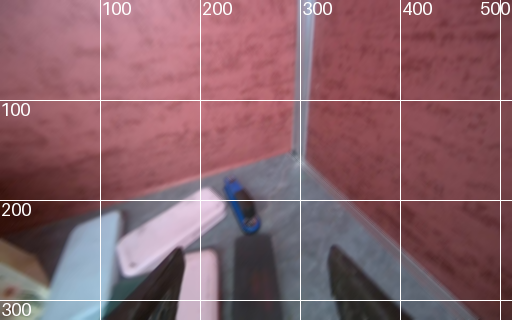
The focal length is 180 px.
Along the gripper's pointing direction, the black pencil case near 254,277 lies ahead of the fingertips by 10.6 centimetres.
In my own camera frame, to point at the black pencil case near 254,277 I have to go down.
